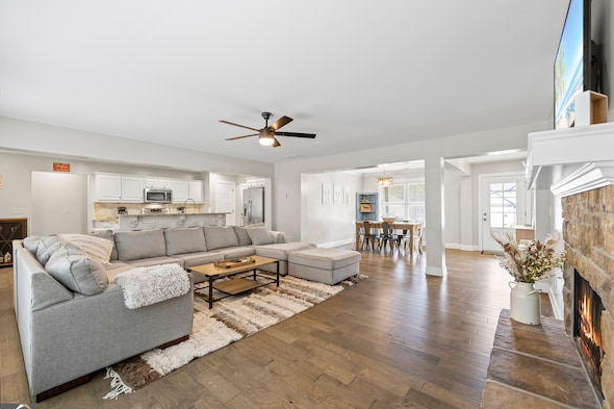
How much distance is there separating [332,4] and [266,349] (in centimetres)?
260

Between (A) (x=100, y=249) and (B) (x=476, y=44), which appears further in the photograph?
(A) (x=100, y=249)

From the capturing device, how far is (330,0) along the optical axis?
1656 millimetres

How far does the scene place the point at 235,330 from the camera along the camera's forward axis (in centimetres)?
258

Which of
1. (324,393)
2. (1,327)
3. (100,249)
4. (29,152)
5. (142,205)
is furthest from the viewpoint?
(142,205)

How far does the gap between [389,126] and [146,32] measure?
329cm

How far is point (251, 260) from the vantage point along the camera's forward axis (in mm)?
3841

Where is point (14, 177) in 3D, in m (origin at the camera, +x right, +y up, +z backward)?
(-6.23, 0.57, -5.60)

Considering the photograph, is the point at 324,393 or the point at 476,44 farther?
the point at 476,44

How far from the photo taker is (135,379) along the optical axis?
1.86m

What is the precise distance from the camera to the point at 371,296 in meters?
3.65

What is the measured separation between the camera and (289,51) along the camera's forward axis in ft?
7.19

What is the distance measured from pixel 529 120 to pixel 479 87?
5.36 feet

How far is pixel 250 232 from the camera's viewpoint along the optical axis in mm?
5429

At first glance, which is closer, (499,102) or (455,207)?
(499,102)

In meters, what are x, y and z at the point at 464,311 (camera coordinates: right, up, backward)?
(1.81, -1.23, -3.14)

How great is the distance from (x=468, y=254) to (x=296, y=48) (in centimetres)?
668

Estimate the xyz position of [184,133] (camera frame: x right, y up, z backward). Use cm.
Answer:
(-208, 120, -454)

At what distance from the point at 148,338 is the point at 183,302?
14.0 inches

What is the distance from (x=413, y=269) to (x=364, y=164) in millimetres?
2306

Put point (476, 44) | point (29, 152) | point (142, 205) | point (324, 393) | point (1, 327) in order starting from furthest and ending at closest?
point (142, 205), point (29, 152), point (1, 327), point (476, 44), point (324, 393)

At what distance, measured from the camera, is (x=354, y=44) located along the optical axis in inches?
83.3

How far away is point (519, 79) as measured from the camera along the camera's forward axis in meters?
2.67
